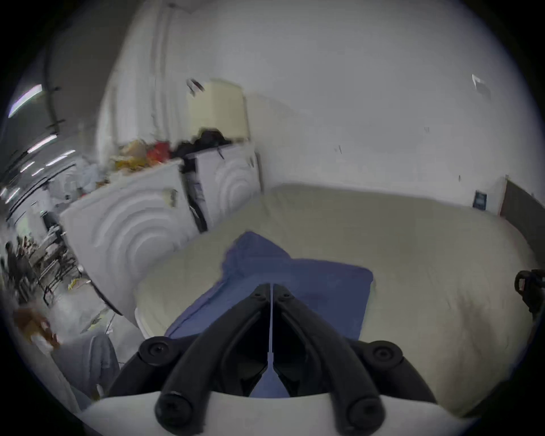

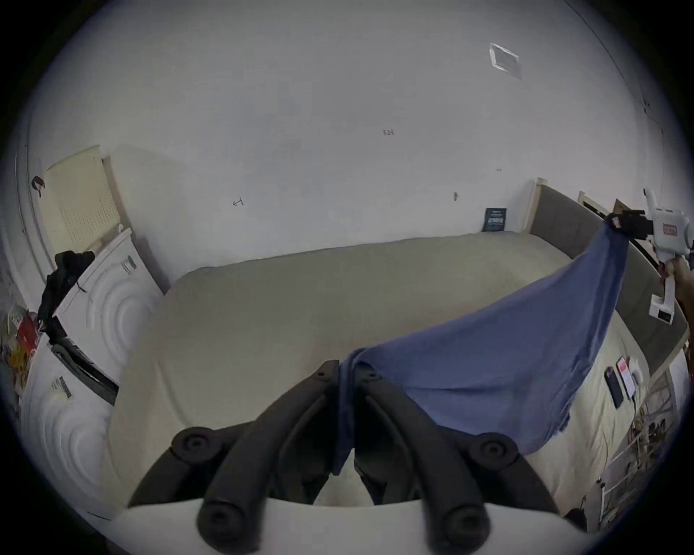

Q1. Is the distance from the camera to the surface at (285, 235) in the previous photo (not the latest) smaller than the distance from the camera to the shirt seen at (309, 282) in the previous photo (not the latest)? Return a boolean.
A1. false

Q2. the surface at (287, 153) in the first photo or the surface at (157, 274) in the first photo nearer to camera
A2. the surface at (157, 274) in the first photo

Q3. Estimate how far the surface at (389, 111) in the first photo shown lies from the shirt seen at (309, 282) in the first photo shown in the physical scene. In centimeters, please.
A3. 110.2cm

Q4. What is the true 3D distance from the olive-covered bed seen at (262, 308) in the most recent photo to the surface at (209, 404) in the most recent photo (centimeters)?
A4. 33.5cm

